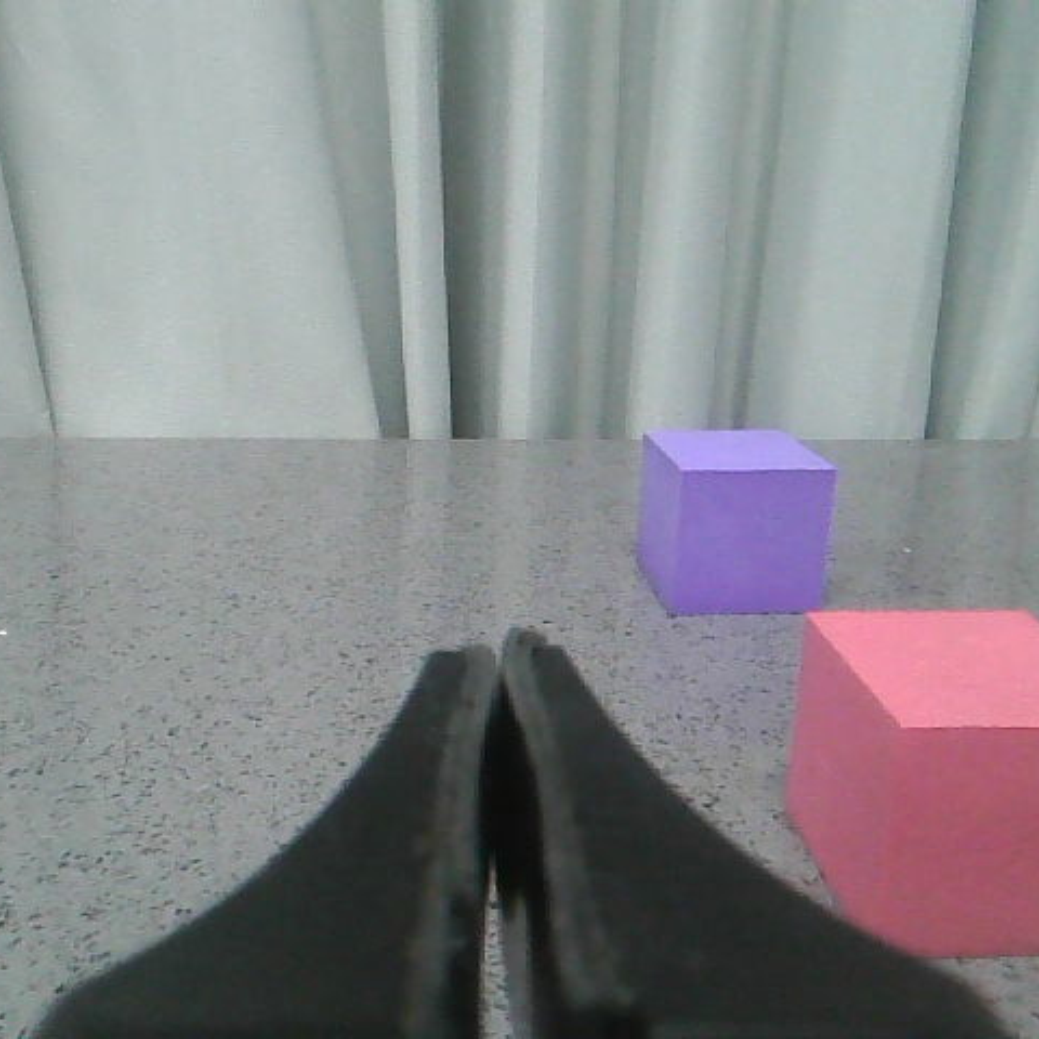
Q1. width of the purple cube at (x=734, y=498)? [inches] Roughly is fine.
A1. Just about 3 in.

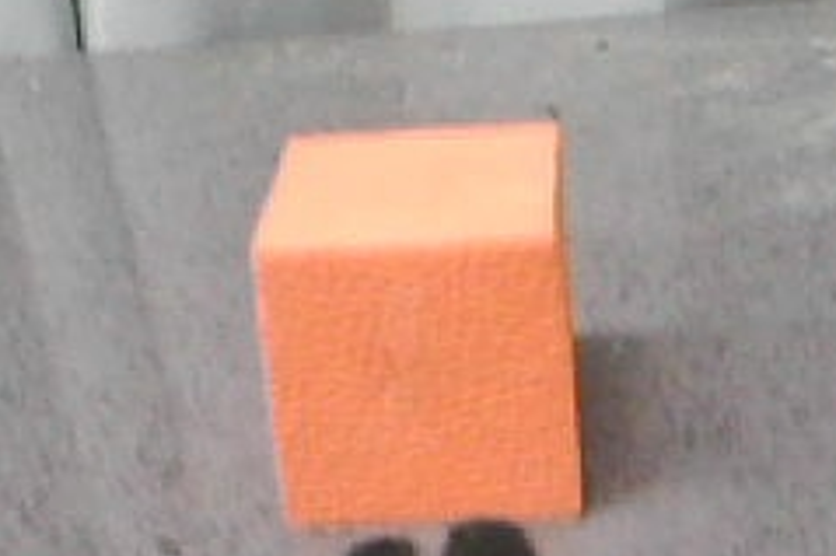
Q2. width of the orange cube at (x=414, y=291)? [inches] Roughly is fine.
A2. Just about 2 in.

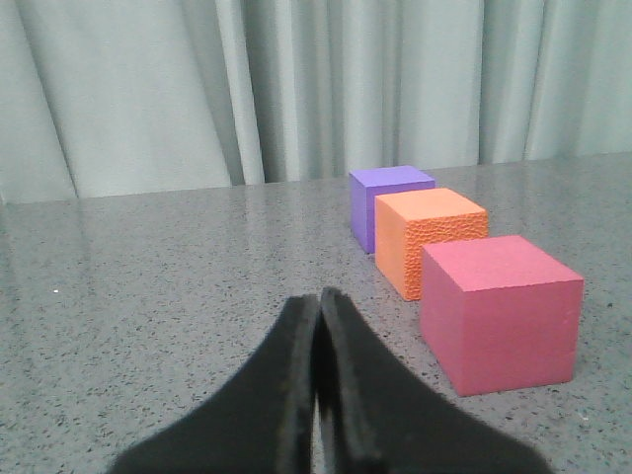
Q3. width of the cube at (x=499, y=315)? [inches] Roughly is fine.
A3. Just about 3 in.

